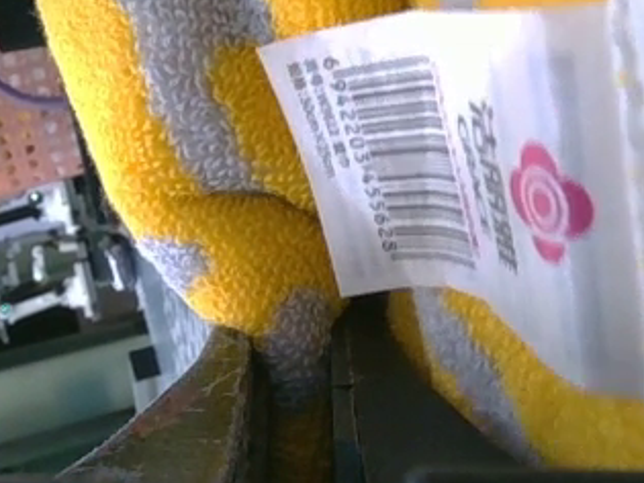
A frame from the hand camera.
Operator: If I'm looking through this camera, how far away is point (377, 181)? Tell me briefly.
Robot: Approximately 96 mm.
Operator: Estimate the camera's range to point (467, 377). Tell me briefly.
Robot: Point (467, 377) sits about 96 mm away.
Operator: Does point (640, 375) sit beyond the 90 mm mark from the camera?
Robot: nope
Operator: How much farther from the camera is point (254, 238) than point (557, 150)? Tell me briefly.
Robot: I'd say 41 mm.
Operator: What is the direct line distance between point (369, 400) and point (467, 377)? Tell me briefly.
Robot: They're about 11 mm apart.
